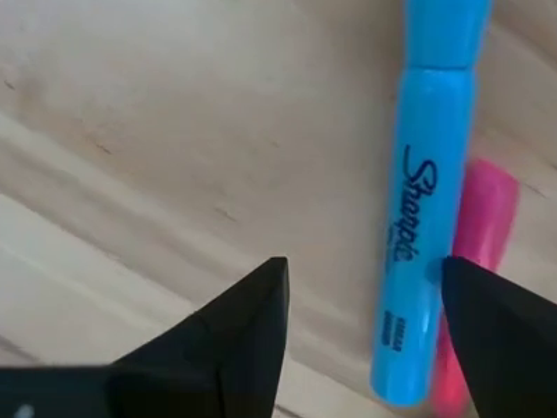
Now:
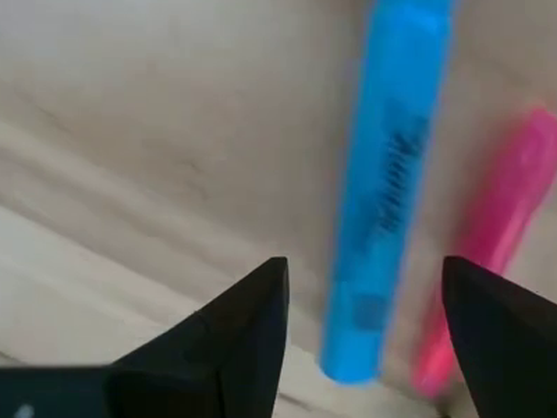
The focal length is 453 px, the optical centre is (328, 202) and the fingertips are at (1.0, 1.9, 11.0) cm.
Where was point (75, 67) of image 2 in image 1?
[130, 105]
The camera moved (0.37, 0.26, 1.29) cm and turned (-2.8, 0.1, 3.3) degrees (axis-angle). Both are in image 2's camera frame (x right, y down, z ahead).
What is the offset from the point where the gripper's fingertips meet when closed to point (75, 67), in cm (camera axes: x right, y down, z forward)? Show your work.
Same point in image 1: (130, 105)
Lens distortion: small
With the camera's turn undone = (130, 105) rotated by (2.8, -0.1, -3.3) degrees = (121, 93)
Disparity in x = 121 − 75 = 46 px
Pixels from centre = 121 − 328 = -207 px
Depth = (focal length × move right − pixels from centre × move ahead) / disparity = (453 × 0.37 − (-207) × 1.29) / 46 = (167.61 − (-267.03)) / 46 = 434.64 / 46 = 9.4 cm
Right of the camera = (x − centre x) × depth / focal length = (75 − 328) × 9.4 / 453 = -5.2 cm
Down from the camera = (y − centre y) × depth / focal length = (67 − 202) × 9.4 / 453 = -2.8 cm
Offset = (right, down, depth) − fingertips = (-5.2, -2.8, 9.4) − (1.0, 1.9, 11.0) = (-6.2, -4.7, -1.6) cm
Between the fingers? no
